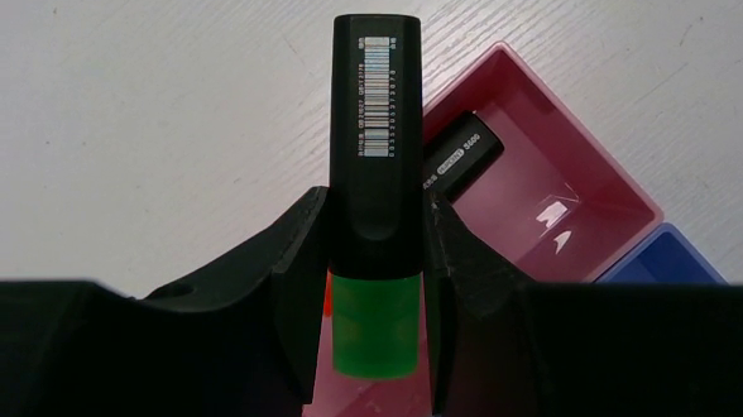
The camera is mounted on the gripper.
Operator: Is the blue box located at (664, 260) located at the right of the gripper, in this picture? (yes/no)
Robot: yes
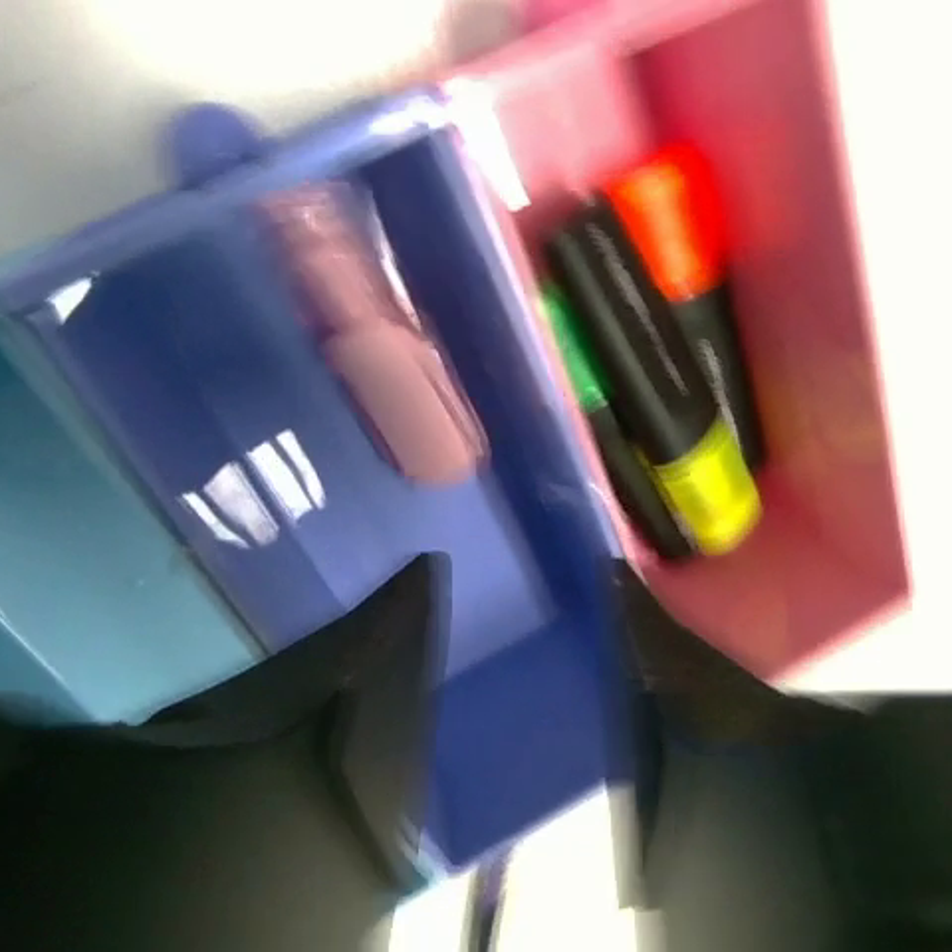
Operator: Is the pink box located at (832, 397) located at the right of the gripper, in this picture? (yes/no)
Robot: yes
